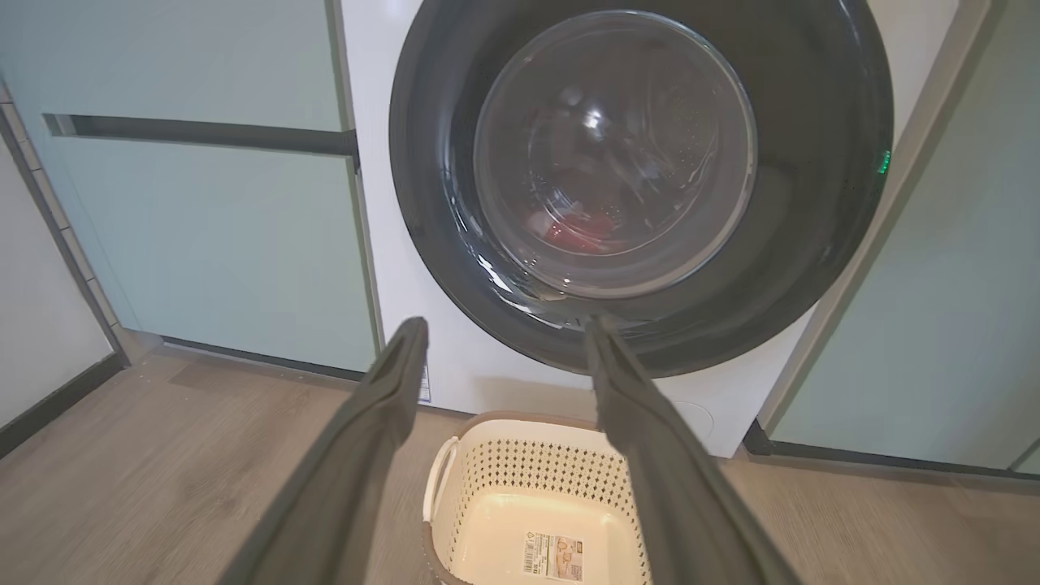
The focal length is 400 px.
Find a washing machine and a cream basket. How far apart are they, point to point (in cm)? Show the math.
Washing machine: pixel (626, 149), depth ≈ 45.8 cm
Cream basket: pixel (529, 486), depth ≈ 61.0 cm
Gap in the image plane ≈ 47.9 cm
Depth gap = 61.0 - 45.8 = 15.2 cm
Distance = √(gap in the image plane² + depth gap²) = √(47.9² + 15.2²) = 50.3 cm
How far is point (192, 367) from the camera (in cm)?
87.0
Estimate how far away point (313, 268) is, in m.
0.62
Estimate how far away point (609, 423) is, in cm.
8.3
